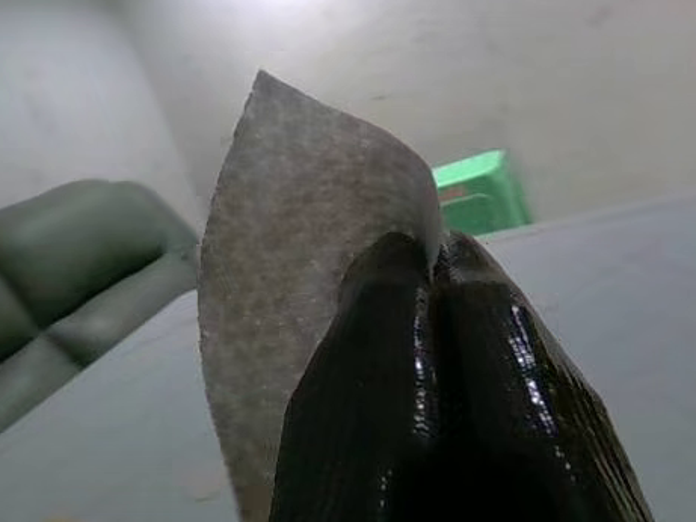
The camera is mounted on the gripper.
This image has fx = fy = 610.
1. the depth at the spot at x=307, y=222?
1. 2.9 inches 2. 6.4 inches 3. 2.0 inches 4. 4.3 inches
4
2. Camera-wise, the thin grey sheet located at x=292, y=267 or the spot at x=289, y=411, which is closer?
1. the spot at x=289, y=411 2. the thin grey sheet located at x=292, y=267
1
3. How much distance separates the camera from the spot at x=278, y=174?
1. 4.4 inches 2. 17.0 inches 3. 33.4 inches 4. 8.7 inches
1
4. The spot at x=677, y=343 to the thin grey sheet located at x=292, y=267, how far?
1. 14.2 inches 2. 29.2 inches
1
5. Which is nearer to us in this shot, the spot at x=677, y=343 or the spot at x=269, y=323?
1. the spot at x=677, y=343 2. the spot at x=269, y=323
2
